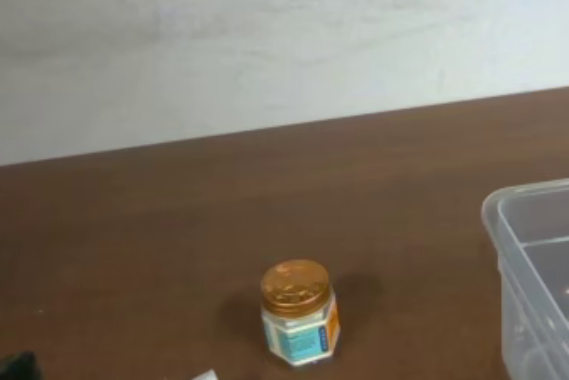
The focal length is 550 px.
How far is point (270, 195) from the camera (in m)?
0.504
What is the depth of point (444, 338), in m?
0.327
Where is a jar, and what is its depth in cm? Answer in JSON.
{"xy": [302, 326], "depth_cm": 30.8}
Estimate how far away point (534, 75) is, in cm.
62.8
